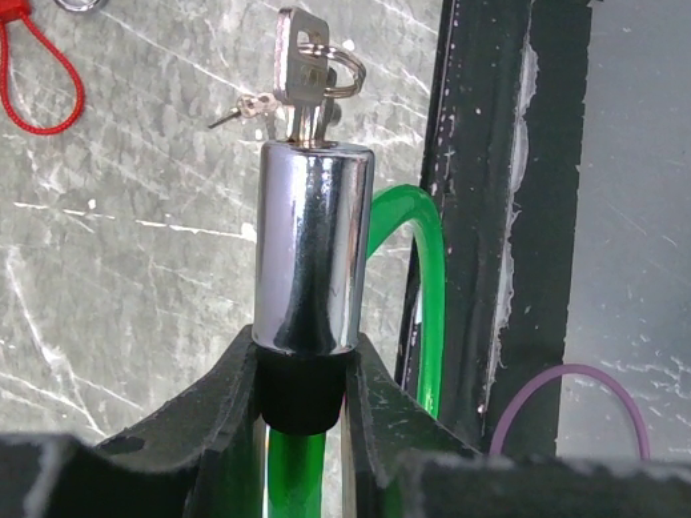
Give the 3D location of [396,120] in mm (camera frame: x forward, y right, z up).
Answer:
(472, 41, 112)

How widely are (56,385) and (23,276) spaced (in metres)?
0.089

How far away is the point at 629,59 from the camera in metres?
0.483

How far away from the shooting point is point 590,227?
46.0 cm

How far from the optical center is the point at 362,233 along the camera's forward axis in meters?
0.109

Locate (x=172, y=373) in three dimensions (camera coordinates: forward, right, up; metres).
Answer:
(0.435, -0.132, -0.088)

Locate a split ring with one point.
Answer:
[344,72]

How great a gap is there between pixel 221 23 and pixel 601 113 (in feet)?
1.054

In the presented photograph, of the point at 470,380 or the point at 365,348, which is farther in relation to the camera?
the point at 470,380

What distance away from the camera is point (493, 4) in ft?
1.602

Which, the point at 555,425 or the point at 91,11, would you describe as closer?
the point at 555,425

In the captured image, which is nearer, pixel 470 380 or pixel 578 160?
pixel 470 380

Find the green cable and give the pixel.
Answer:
[432,274]

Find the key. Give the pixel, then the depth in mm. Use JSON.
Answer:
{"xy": [300, 56], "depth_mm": 105}

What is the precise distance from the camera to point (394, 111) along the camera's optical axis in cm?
47.3

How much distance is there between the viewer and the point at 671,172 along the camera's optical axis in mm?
470

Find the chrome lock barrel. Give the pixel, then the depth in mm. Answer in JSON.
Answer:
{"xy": [310, 237], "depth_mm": 104}

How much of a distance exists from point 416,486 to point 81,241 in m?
0.466

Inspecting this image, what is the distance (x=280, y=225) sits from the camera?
0.345ft

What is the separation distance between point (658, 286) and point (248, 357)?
433 mm

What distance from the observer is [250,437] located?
80 millimetres
